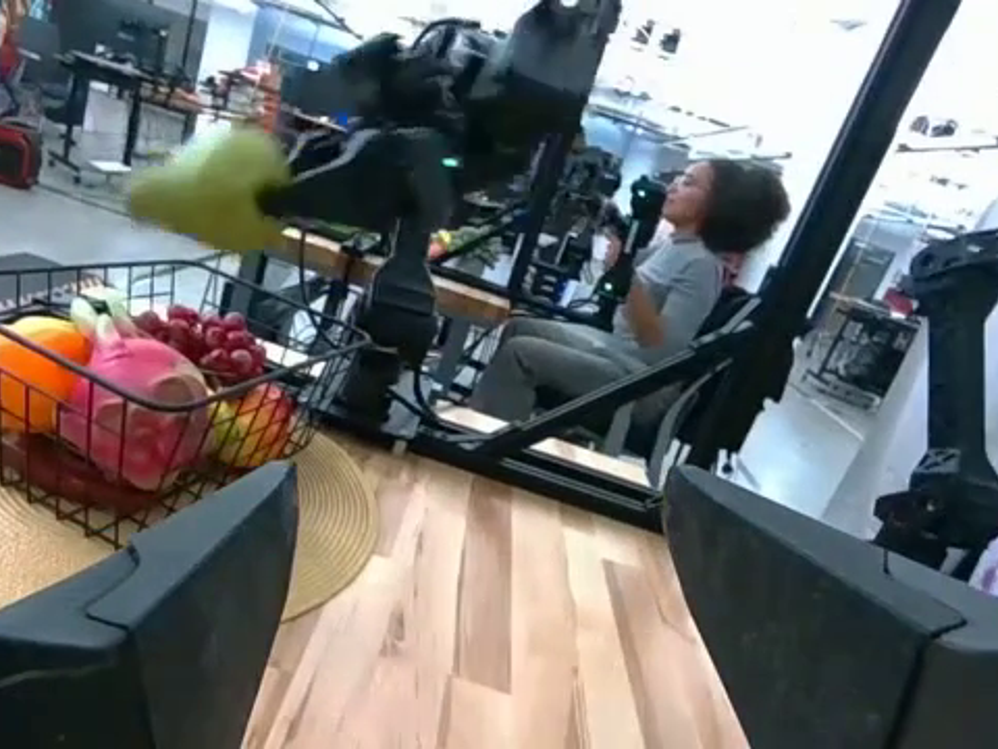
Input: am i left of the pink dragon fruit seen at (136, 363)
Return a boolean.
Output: false
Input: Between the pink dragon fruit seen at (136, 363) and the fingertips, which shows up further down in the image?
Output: the fingertips
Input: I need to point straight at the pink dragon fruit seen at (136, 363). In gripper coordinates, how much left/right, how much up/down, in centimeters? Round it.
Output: 20 centimeters left, then 8 centimeters down
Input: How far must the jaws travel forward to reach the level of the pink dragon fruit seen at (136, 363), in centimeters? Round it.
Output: 31 centimeters
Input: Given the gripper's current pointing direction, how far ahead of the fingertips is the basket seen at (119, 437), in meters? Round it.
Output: 0.27 meters
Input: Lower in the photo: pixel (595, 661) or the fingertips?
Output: pixel (595, 661)
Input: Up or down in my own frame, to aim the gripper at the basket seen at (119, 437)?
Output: down
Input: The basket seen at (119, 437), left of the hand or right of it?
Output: left
